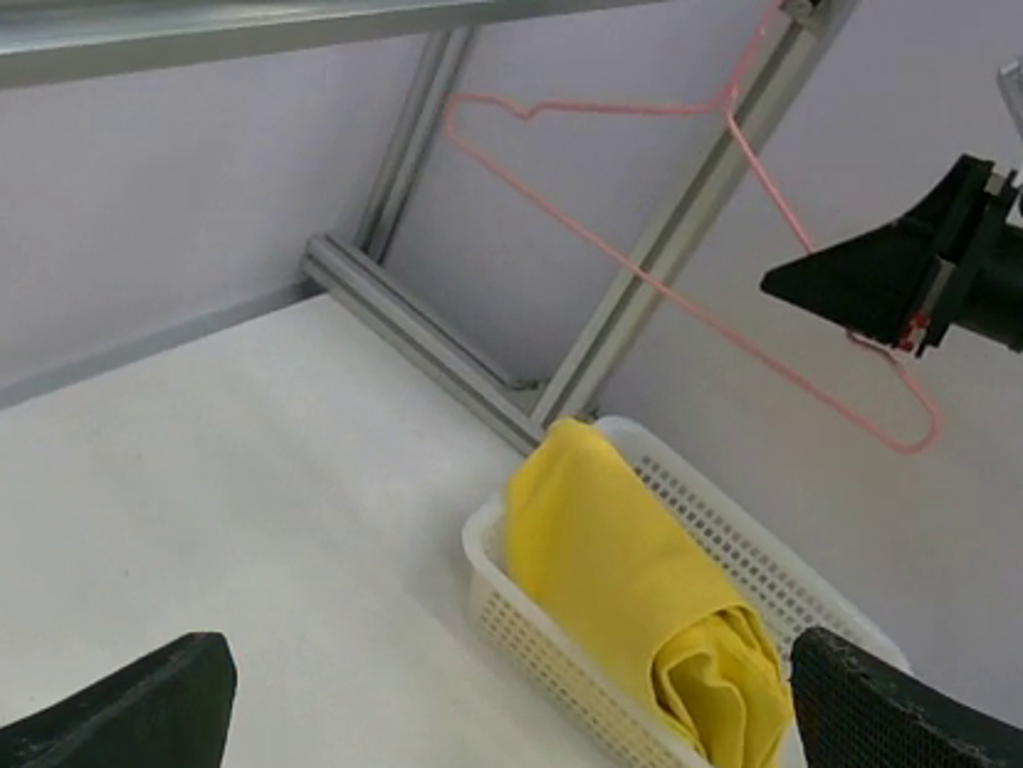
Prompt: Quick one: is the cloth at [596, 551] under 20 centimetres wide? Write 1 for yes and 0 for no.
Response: 1

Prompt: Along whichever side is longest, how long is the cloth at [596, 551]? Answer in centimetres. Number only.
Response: 26.5

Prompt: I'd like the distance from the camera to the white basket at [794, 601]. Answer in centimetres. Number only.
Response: 85.5

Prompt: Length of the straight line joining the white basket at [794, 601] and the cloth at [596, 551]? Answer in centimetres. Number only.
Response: 28.5

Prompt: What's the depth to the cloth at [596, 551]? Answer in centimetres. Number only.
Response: 65.4

